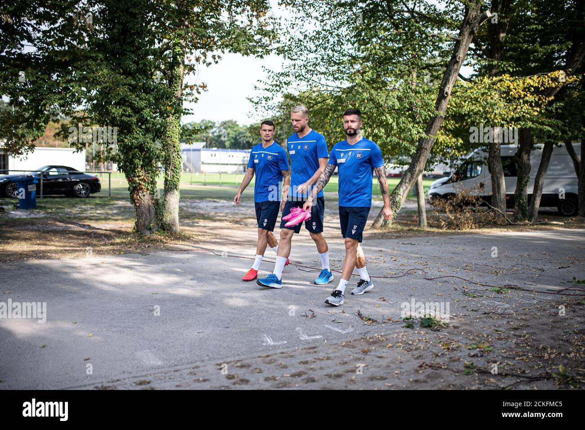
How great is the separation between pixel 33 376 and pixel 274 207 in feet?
13.4

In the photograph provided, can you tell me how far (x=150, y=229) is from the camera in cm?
1120

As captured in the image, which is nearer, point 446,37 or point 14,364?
point 14,364

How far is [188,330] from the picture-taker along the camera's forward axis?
4.98 metres

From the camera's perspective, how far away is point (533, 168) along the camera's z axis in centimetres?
2188

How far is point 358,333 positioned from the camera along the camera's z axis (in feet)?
16.1

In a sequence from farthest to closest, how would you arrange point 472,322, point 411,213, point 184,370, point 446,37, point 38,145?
point 38,145 → point 411,213 → point 446,37 → point 472,322 → point 184,370

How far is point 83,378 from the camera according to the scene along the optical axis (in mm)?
3809

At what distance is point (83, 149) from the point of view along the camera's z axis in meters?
12.3

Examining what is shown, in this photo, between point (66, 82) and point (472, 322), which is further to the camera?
point (66, 82)

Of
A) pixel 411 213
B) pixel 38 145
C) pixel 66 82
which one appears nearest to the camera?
pixel 66 82

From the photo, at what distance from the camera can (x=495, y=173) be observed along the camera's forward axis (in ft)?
57.4

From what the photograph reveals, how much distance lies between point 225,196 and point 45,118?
1783cm

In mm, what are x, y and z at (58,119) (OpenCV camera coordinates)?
(-5176, -2103, 11172)

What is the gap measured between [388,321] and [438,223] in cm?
1265

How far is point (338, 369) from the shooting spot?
13.0 ft

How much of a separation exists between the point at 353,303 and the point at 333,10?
1181cm

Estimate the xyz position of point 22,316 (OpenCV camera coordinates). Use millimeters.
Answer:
(-2865, 1076, 5359)

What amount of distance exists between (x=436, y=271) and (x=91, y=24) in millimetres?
8310

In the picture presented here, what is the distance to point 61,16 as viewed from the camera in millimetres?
10086

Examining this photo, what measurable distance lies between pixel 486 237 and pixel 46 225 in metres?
11.7

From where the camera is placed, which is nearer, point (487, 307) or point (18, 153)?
point (487, 307)

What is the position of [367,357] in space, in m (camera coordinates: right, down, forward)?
(0.63, 1.19, 4.22)
